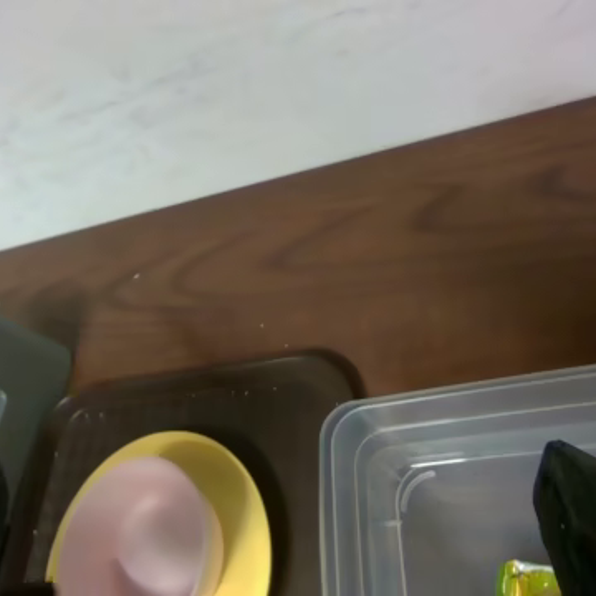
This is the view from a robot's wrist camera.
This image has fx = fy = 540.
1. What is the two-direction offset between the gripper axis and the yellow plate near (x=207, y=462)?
Shift 1.6 inches left and 8.1 inches down.
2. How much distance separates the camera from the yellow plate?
The camera is 15.5 inches from the yellow plate.
